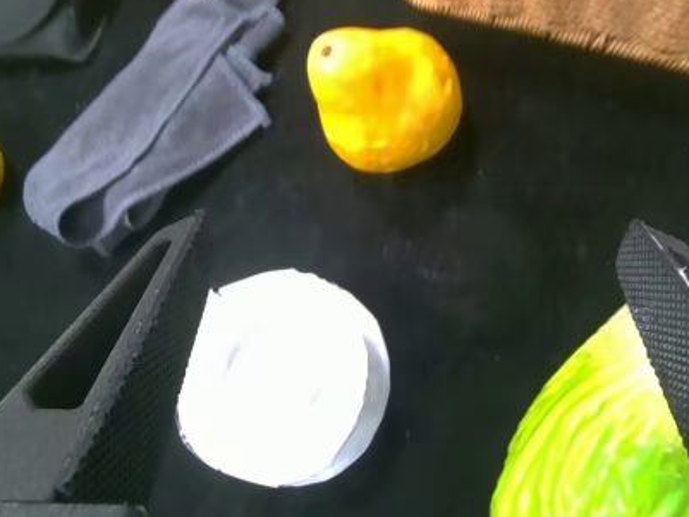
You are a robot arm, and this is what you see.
Estimate how far the point at (122, 352) lies from the cabbage at (636, 462) in the physical scene.

6.3 in

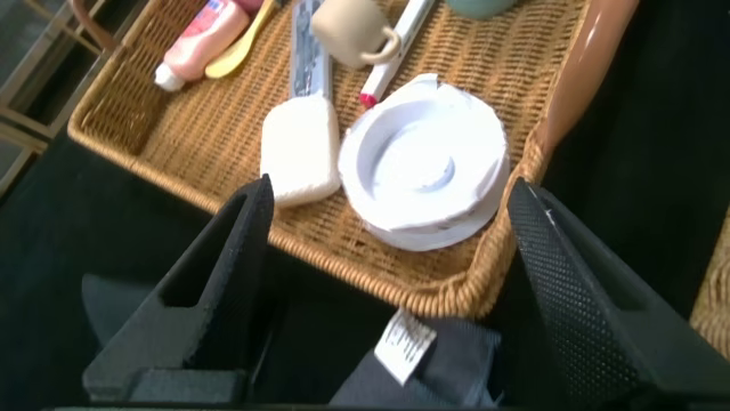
Estimate how far the point at (49, 39) lies from the white bar at (300, 148) in the physical scene.

78.3 in

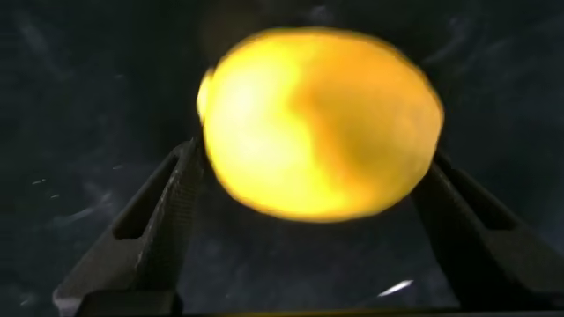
Estimate how far the lemon at (319, 123) lies from the point at (486, 229) in the physical scene.

2.0 in

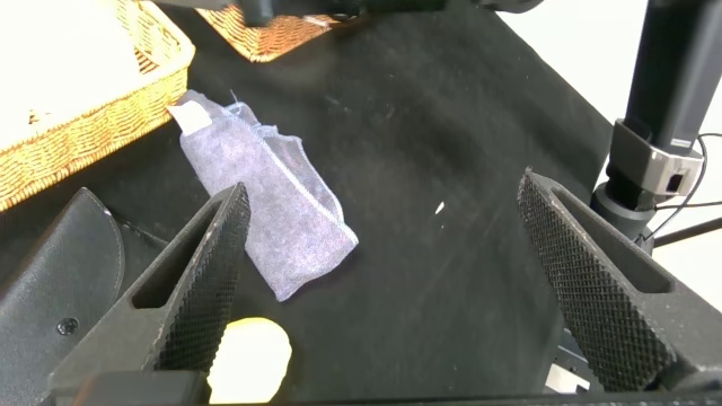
Estimate how far the lemon at (251, 359) lies from the grey cloth at (271, 209) in the physical scene.

5.0 in

